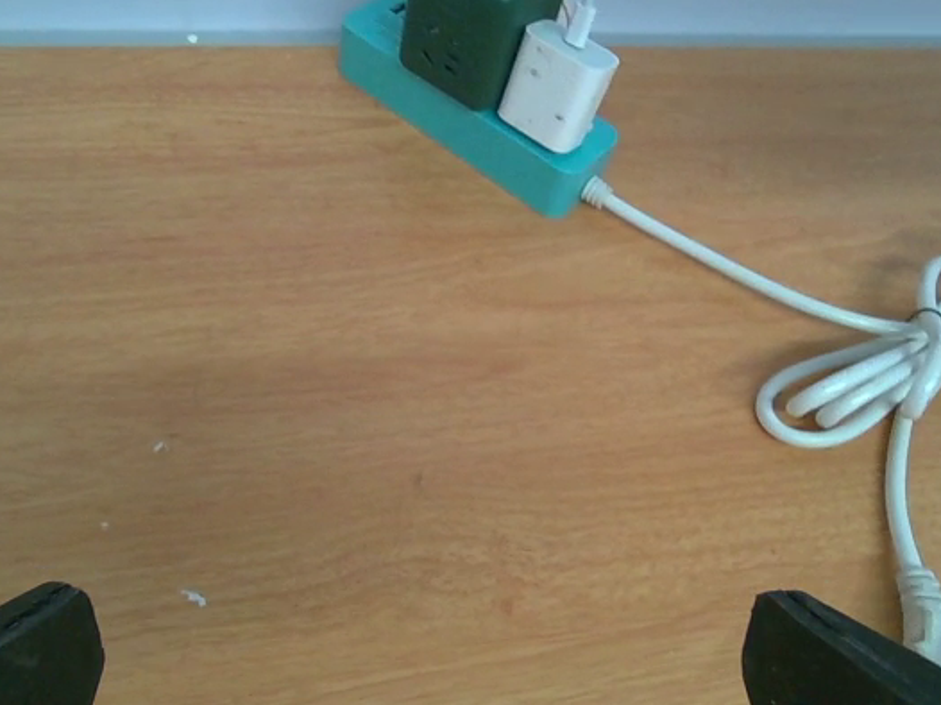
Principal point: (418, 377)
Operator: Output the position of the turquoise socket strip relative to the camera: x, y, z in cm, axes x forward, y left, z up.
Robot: (34.1, -6.2, 9.7)
